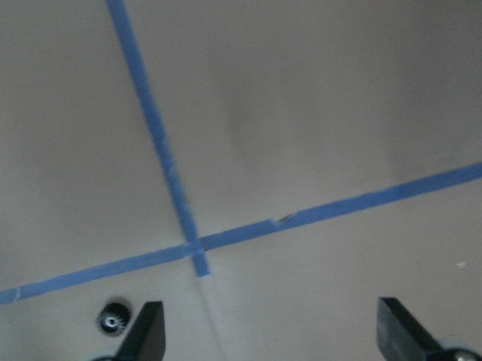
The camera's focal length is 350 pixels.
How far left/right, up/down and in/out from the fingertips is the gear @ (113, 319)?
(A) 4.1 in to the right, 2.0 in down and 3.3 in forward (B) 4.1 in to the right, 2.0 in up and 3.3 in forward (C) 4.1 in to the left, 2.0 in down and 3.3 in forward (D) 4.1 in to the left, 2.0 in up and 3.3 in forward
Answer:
(C) 4.1 in to the left, 2.0 in down and 3.3 in forward
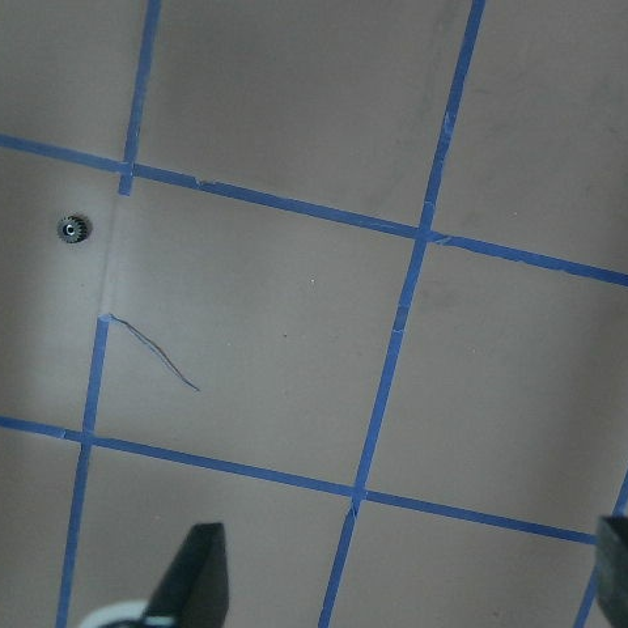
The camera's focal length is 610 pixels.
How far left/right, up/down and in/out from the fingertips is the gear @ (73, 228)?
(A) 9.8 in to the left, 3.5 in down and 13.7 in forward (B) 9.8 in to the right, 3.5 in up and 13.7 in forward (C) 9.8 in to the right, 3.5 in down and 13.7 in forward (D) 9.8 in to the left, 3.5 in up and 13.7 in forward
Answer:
(D) 9.8 in to the left, 3.5 in up and 13.7 in forward
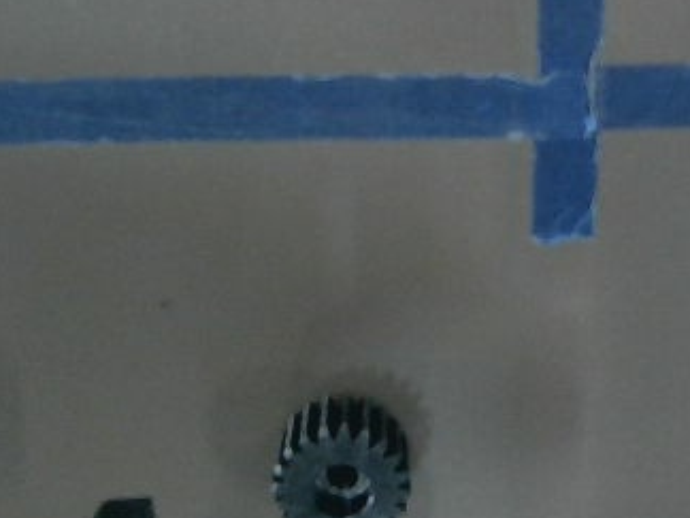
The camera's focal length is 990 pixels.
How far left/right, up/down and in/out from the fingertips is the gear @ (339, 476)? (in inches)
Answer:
0.7 in to the left, 0.3 in up and 0.0 in back
